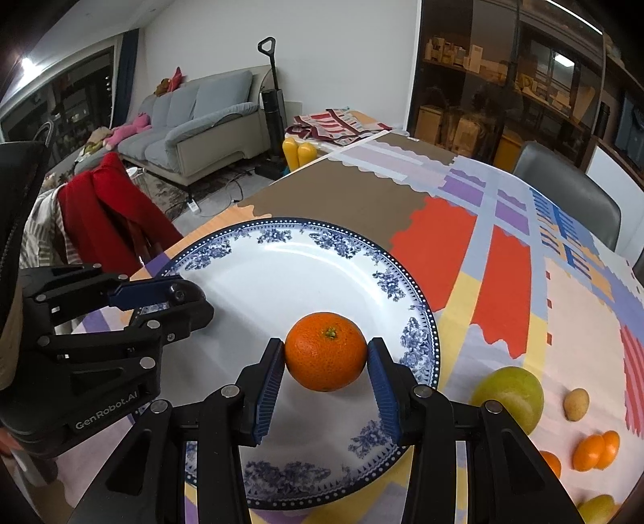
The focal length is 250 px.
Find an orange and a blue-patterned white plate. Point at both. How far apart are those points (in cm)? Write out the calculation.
Orange: at (325, 348), depth ≈ 10.3 cm
Blue-patterned white plate: at (265, 273), depth ≈ 19.1 cm
Offset across the image ≈ 5.8 cm
Depth offset = 19.1 - 10.3 = 8.8 cm
Total distance = √(offset across the image² + depth offset²) = √(5.8² + 8.8²) = 10.5 cm
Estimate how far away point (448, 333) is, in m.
0.163
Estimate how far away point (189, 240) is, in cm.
21.7
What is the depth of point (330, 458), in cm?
10.3
